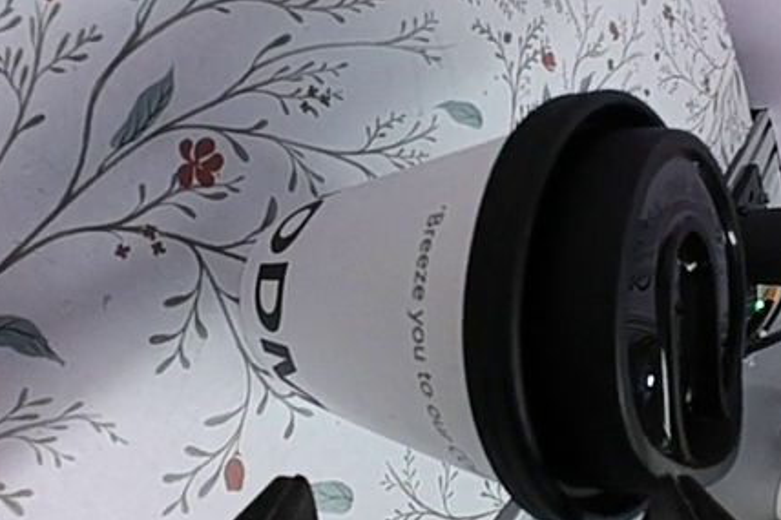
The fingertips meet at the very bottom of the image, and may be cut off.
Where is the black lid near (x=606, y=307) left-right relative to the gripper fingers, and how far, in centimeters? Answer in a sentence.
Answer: The TCP must translate sideways to align with the black lid near (x=606, y=307), by 1.8 cm to the right.
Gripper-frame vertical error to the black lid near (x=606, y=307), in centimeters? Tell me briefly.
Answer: It's 3.4 cm up.
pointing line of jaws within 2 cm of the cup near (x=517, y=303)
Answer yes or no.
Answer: no
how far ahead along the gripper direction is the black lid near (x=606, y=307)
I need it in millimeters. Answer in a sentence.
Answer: Projected onto the approach axis, the distance from the fingertips to the black lid near (x=606, y=307) comes to 11 mm.
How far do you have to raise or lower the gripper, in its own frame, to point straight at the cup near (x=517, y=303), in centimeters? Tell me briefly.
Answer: Move the gripper 3.4 cm up.
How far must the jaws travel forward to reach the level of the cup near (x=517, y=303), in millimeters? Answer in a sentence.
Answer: Along the tool axis, the cup near (x=517, y=303) sits beyond the tool tip by 11 mm.
